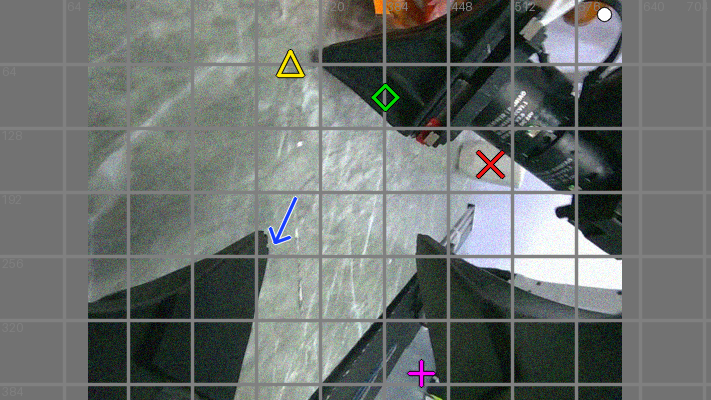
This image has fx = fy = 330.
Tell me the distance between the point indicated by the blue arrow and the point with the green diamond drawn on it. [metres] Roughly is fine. 0.13 metres
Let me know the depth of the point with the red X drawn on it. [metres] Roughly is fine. 0.58 metres
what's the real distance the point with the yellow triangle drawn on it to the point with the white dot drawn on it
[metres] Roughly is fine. 0.69 metres
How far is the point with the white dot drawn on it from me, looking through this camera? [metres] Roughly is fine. 0.60 metres
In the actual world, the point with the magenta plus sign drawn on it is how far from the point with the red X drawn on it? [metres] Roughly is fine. 0.47 metres
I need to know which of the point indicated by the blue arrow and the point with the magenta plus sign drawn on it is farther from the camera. The point with the magenta plus sign drawn on it
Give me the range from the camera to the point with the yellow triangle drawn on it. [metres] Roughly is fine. 0.22 metres
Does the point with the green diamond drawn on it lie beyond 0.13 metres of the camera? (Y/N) Y
